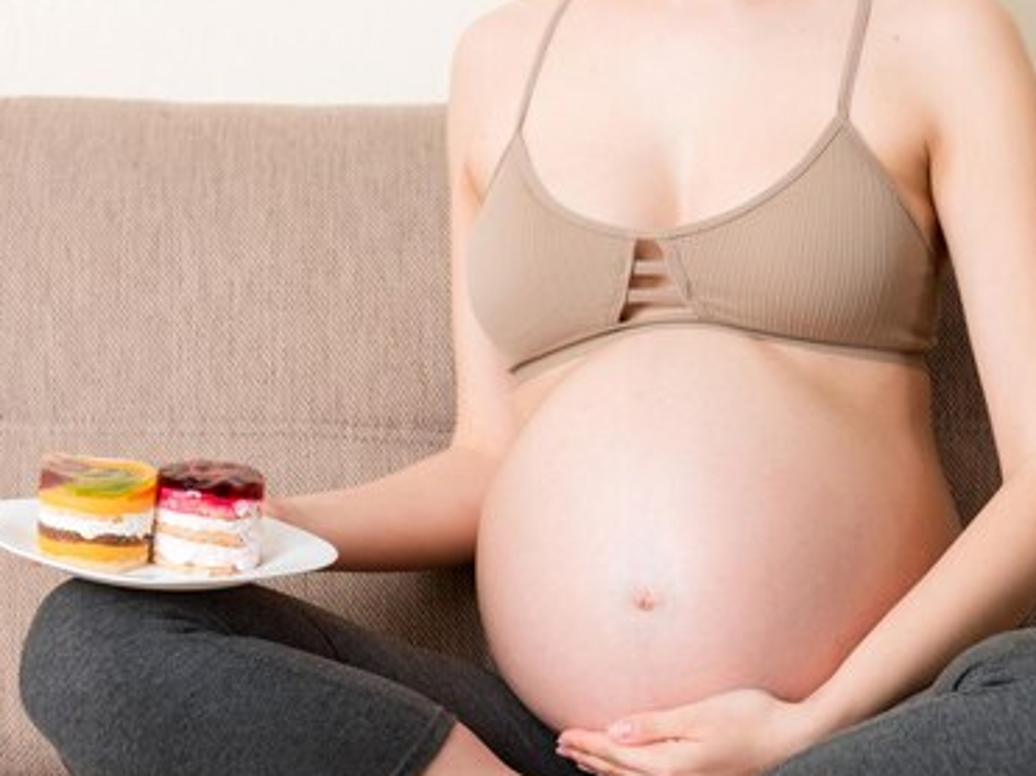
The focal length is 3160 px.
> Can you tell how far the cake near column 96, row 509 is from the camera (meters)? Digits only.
1.77
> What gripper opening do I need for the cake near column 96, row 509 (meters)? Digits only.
0.06
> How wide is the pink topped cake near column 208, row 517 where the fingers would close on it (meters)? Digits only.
0.06
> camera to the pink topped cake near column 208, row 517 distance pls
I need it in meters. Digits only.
1.78
